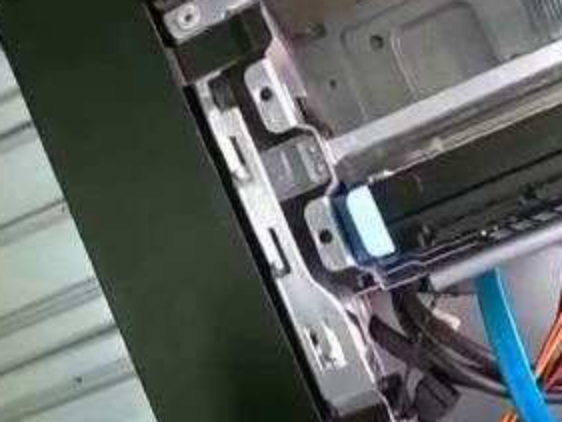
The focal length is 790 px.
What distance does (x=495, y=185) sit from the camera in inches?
7.29

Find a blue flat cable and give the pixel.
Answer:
(523, 377)

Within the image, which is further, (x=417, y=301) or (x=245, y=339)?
(x=417, y=301)

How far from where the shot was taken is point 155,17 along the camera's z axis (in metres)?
0.177

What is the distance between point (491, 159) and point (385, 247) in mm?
32

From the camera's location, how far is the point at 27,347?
0.364m

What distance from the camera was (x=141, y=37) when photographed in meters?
0.175

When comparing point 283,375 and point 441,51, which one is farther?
point 441,51

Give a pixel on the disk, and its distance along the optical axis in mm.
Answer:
(529, 209), 188 mm

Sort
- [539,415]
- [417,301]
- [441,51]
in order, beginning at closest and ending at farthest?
[539,415] → [417,301] → [441,51]

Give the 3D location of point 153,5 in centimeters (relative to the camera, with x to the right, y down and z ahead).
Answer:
(-2.9, -4.6, 17.7)

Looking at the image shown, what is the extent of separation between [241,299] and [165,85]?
50 mm

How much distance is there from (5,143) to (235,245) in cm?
22.7

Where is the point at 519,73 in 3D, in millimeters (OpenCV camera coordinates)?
(54, -31, 183)

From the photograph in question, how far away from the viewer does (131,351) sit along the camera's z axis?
0.584 feet

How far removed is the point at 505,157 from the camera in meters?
0.186

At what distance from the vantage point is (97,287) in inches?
14.16

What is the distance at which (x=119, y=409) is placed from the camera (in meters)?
0.359

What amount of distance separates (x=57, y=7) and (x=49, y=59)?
0.012 meters
